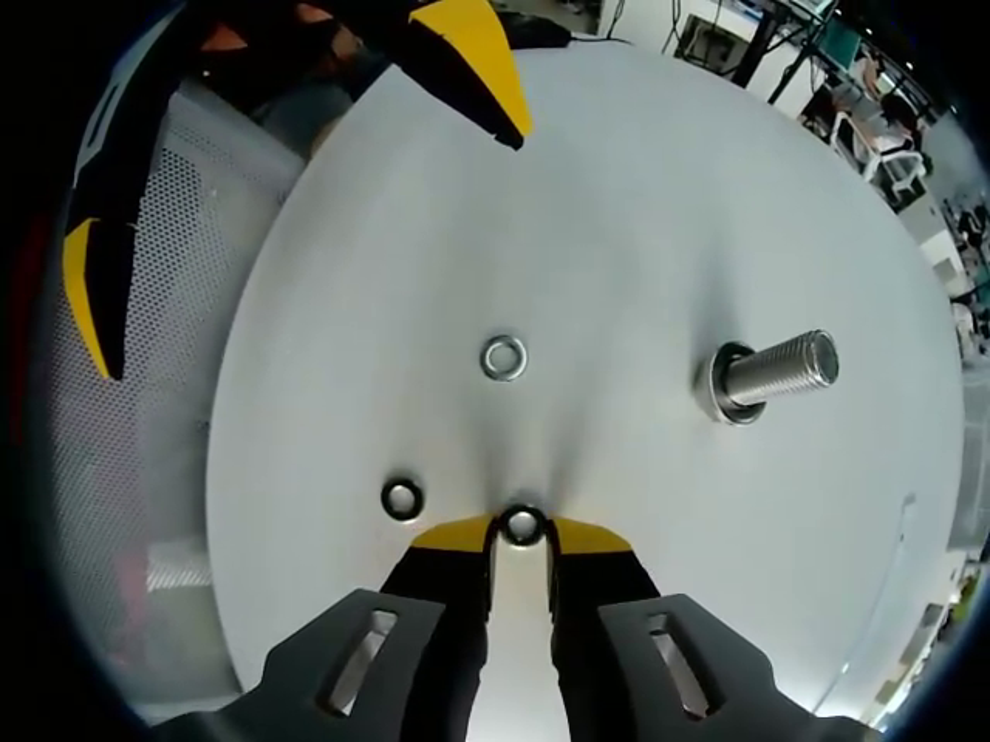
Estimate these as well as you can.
### The small silver washer at pixel (500, 371) width?
1.8cm or so.

### Find the distance between the large bolt at pixel (740, 377) and the camera.
That's 10.3cm.

